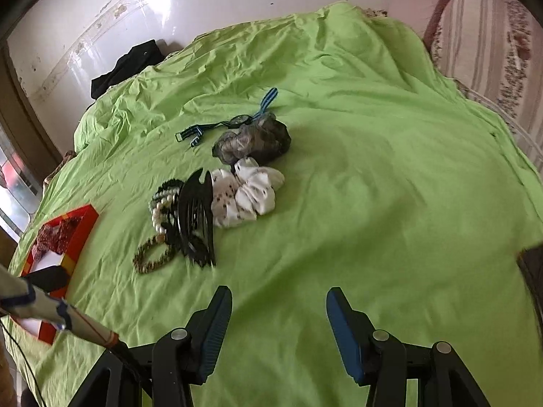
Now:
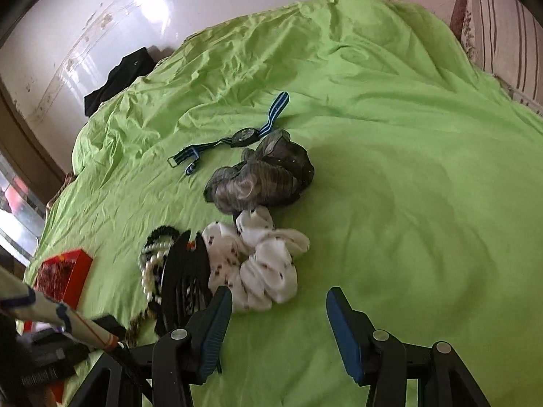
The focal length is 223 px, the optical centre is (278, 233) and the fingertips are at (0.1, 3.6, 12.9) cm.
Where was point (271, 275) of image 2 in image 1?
[257, 192]
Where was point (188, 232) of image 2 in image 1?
[200, 170]
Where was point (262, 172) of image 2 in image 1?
[256, 132]
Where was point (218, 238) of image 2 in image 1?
[220, 178]
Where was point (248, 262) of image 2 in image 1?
[241, 187]
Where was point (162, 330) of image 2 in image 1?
[167, 253]
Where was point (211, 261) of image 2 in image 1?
[214, 191]
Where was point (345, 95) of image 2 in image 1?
[321, 92]
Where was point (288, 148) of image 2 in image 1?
[274, 124]
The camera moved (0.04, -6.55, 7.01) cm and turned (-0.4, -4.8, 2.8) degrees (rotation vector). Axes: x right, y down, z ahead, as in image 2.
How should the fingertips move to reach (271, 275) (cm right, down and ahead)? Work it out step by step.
Same point in image 1: (257, 192)
Lens distortion: small
With the camera's turn undone = (257, 192) rotated by (0.4, 4.8, -2.8) degrees = (274, 191)
Parallax in y = 191 - 275 = -84 px
Pixels from centre = 191 - 233 = -42 px
Depth = (focal length * move down - pixels from centre * move ahead) / parallax = (223 * (-6.55) - (-42) * 7.01) / (-84) = (-1460.65 - (-294.42)) / (-84) = -1166.23 / (-84) = 13.9 cm
Right of the camera = (x - centre x) * depth / focal length = (271 - 278) * 13.9 / 223 = -0.4 cm
Down from the camera = (y - centre y) * depth / focal length = (275 - 233) * 13.9 / 223 = 2.6 cm
From the fingertips = (right, down, depth) - fingertips = (-0.4, 2.6, 13.9) - (0.1, 3.6, 12.9) = (-0.5, -1.0, 1.0) cm
Would the fingertips close on that exact spot? maybe
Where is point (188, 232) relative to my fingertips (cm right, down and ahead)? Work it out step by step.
Same point in image 1: (200, 170)
Lens distortion: too large to triangulate
Estimated depth ~ 16.1 cm
Right of the camera ~ -7.0 cm
Down from the camera ~ -0.1 cm
From the fingertips = (right, down, depth) - fingertips = (-7.0, -0.1, 16.1) - (0.1, 3.6, 12.9) = (-7.1, -3.7, 3.2) cm
Would the fingertips close on that exact spot? no
